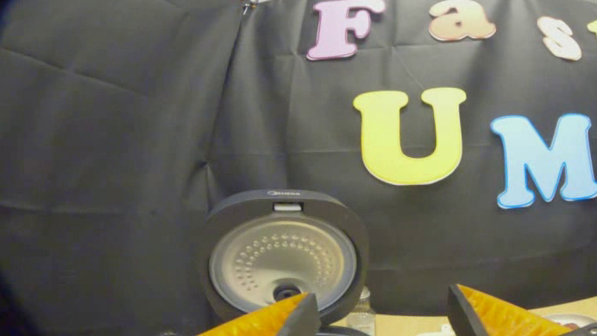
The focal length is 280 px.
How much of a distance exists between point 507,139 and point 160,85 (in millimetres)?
1130

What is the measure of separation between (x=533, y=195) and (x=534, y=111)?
1.010 ft

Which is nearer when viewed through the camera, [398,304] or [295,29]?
[398,304]

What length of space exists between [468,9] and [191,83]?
109.7 cm

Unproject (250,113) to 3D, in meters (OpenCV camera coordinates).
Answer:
(-0.181, -0.217, 0.976)

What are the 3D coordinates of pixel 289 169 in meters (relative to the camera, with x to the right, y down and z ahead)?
(-0.030, 0.006, 0.887)

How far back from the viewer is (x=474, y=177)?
675 mm

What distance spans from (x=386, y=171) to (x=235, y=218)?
0.563m

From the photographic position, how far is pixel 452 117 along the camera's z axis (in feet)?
2.341

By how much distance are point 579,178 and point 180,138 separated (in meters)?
1.297

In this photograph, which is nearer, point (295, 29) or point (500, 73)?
point (500, 73)

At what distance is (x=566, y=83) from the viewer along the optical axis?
1.790 ft

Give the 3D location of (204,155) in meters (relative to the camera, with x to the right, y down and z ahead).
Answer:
(-0.340, -0.044, 0.951)

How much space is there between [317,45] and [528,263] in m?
1.149

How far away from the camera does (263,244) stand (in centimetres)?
35.5

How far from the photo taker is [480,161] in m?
0.672

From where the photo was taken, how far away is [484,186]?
658mm

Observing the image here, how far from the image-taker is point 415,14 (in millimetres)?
849

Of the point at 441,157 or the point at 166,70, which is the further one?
the point at 166,70

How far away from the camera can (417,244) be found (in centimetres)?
71.5

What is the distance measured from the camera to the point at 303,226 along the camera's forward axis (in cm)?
35.7
